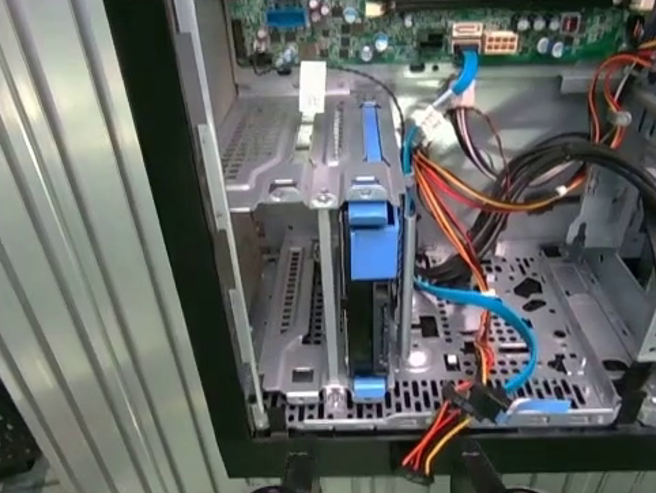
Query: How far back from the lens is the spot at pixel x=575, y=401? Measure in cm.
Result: 29.3 cm
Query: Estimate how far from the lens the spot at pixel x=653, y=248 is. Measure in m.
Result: 0.279 m
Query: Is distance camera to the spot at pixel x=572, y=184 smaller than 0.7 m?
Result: Yes
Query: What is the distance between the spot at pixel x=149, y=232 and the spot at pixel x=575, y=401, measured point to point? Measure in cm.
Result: 32.7 cm
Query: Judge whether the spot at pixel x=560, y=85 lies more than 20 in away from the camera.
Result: No
